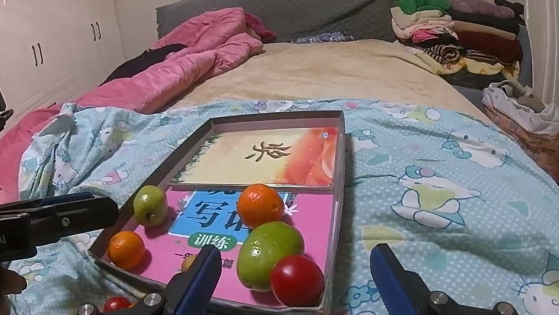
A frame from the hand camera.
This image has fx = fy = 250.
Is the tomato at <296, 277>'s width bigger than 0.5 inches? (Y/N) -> Y
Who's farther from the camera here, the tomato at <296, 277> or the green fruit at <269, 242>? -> green fruit
